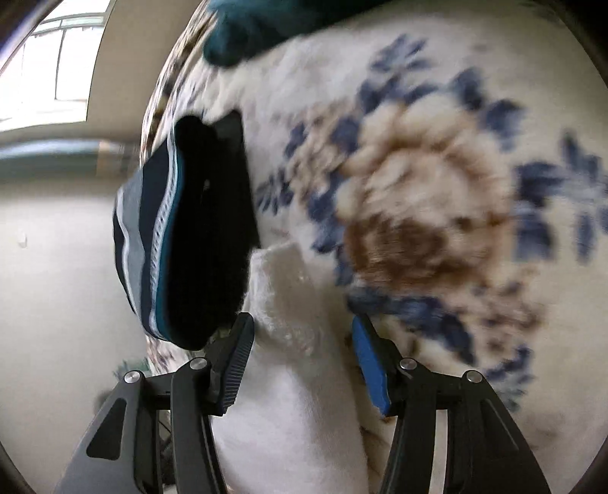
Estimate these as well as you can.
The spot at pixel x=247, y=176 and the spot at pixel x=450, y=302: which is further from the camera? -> spot at pixel x=247, y=176
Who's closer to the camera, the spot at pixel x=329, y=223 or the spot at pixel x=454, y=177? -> spot at pixel x=454, y=177
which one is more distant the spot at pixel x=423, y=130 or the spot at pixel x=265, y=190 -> spot at pixel x=265, y=190
